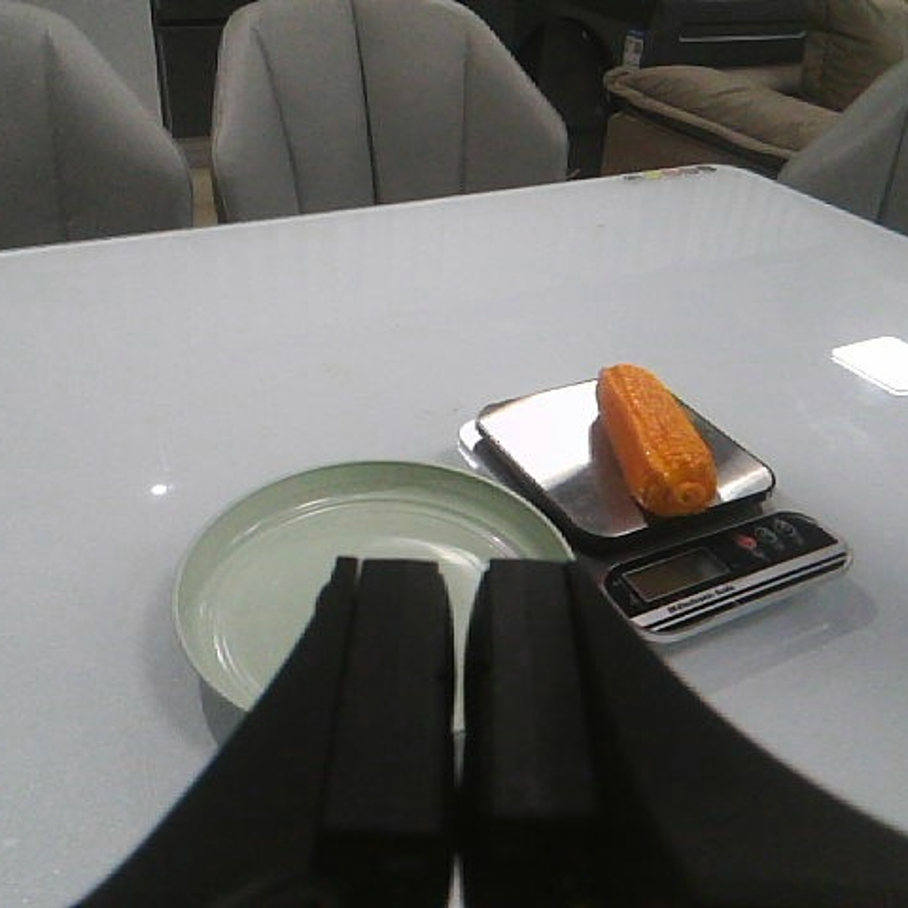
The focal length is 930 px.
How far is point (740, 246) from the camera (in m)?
0.943
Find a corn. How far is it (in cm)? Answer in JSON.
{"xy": [655, 437], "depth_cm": 49.2}
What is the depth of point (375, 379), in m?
0.679
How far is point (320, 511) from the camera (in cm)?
52.1
